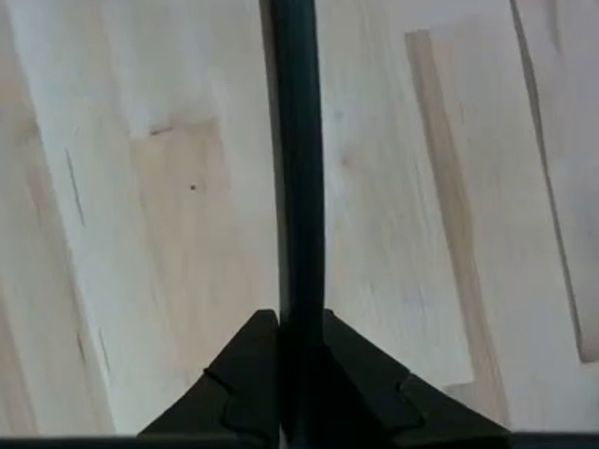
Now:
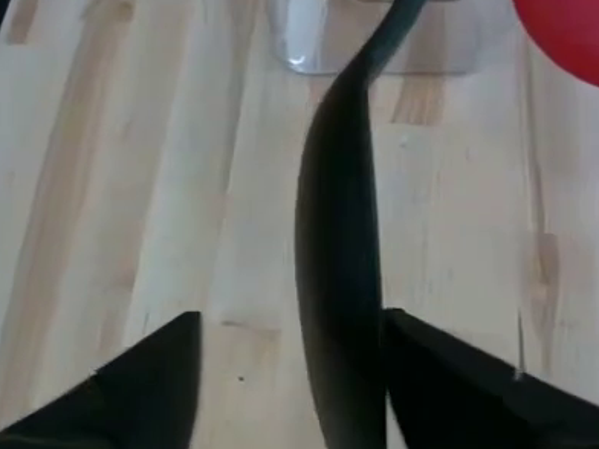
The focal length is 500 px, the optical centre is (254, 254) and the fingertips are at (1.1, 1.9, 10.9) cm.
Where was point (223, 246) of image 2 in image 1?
[116, 48]
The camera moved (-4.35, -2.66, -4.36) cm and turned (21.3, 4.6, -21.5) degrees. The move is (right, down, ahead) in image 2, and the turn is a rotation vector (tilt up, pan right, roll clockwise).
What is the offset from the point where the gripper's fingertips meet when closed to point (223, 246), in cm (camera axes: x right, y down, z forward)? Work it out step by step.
Match in image 1: (116, 48)
Lens distortion: small
Corrected for the turn = (116, 48) rotated by (-21.3, -4.6, 21.5) degrees = (134, 199)
Shift in x = 134 - 223 = -89 px
Pixels from centre = 134 - 254 = -120 px
Depth = (focal length * move right - pixels from centre * move ahead) / shift = (500 * (-4.35) - (-120) * (-4.36)) / (-89) = (-2175 - 523.2) / (-89) = -2698.2 / (-89) = 30.3 cm
Right of the camera = (x - centre x) * depth / focal length = (223 - 254) * 30.3 / 500 = -1.9 cm
Down from the camera = (y - centre y) * depth / focal length = (246 - 254) * 30.3 / 500 = -0.5 cm
From the fingertips = (right, down, depth) - fingertips = (-1.9, -0.5, 30.3) - (1.1, 1.9, 10.9) = (-3.0, -2.4, 19.4) cm
If I closed now, would that point be between the fingertips? no
